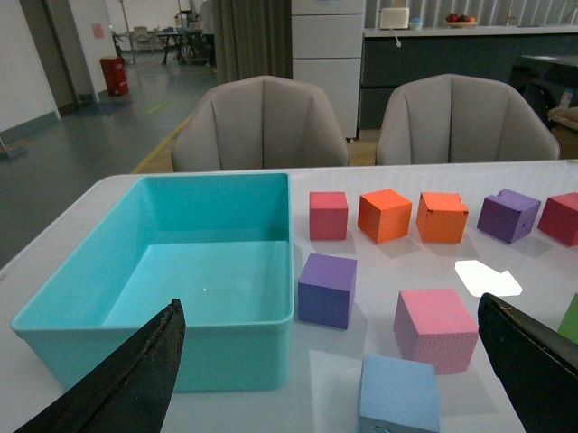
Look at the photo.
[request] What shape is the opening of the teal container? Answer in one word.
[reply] Rectangular
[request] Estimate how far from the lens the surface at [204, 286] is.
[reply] approx. 49.2 cm
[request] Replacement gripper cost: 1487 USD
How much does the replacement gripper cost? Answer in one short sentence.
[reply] The replacement gripper costs 1487 USD.
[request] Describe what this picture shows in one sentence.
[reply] An open, empty teal bin sits on a light table beside several colored blocks, with two dark gripper fingers in the foreground and two padded chairs behind the table.
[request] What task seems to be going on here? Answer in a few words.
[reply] Putting blocks into a bin
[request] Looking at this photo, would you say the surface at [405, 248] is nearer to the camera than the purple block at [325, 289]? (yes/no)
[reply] no
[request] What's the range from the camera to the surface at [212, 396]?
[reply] approx. 35.1 cm
